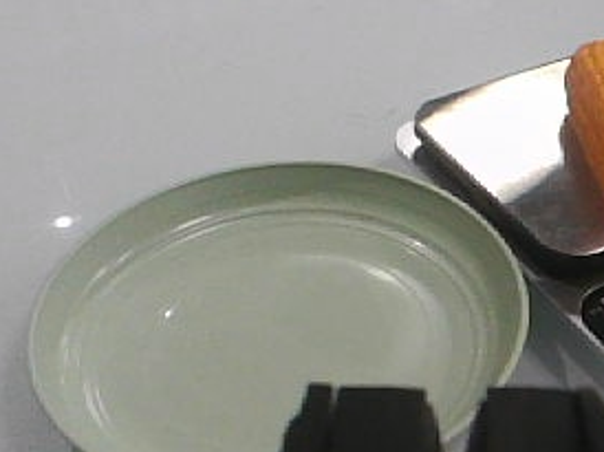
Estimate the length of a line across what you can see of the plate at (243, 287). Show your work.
Real size ≈ 19.3 cm
Opposite edges: (39, 394), (507, 253)
Size in pixels = sqrt((507 - 39)^2 + (394 - 253)^2) = 489 px
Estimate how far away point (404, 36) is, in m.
0.679
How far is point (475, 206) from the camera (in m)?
0.494
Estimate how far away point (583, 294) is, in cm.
45.1
